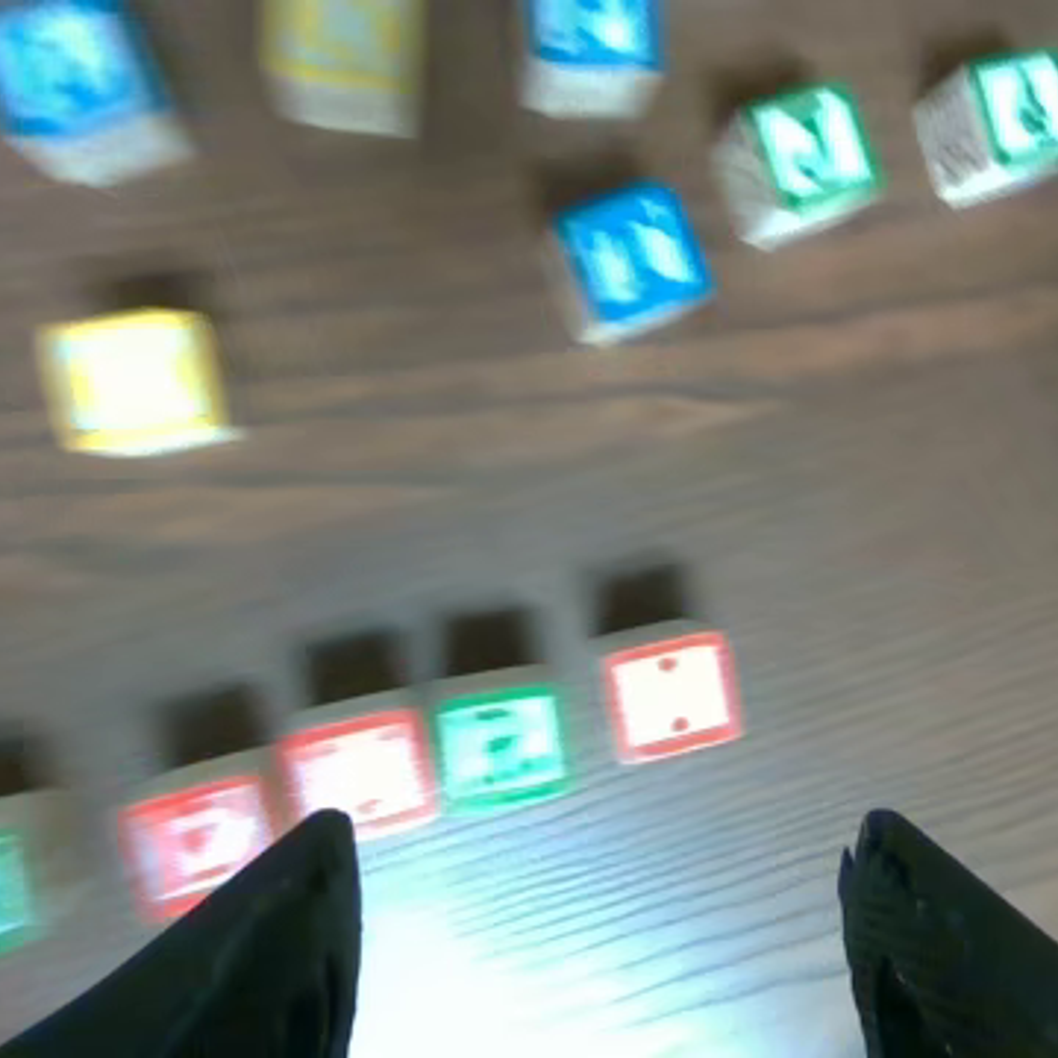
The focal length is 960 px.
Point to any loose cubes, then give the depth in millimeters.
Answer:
x=627, y=251, 246 mm
